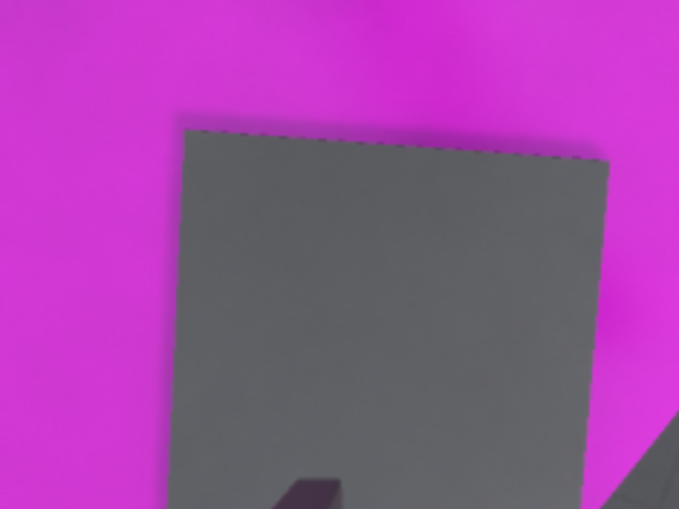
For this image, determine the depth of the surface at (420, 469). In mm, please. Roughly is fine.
241
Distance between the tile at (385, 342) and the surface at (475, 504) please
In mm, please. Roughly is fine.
46
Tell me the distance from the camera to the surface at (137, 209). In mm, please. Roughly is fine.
244
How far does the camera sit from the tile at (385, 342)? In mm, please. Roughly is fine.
237
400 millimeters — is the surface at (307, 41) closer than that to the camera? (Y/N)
Y
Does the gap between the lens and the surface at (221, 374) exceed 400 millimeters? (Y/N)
N
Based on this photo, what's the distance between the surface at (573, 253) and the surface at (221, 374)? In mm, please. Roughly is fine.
90
